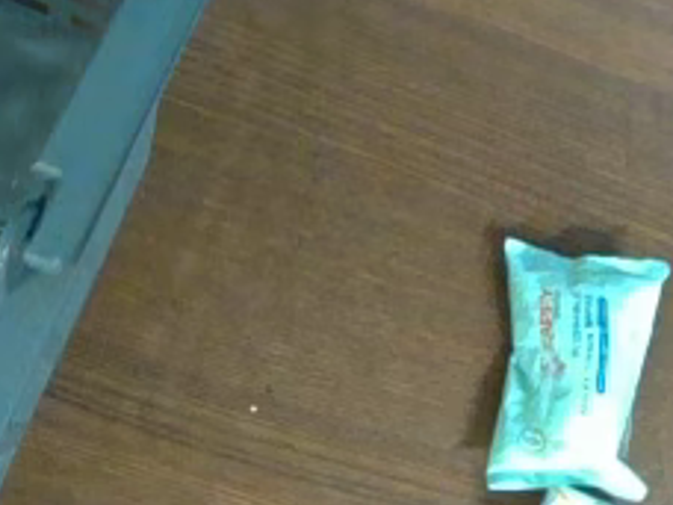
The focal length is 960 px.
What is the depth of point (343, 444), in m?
0.479
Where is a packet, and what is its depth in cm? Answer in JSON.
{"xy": [585, 299], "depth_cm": 49.1}
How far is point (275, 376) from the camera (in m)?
0.480
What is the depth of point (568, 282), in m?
0.496
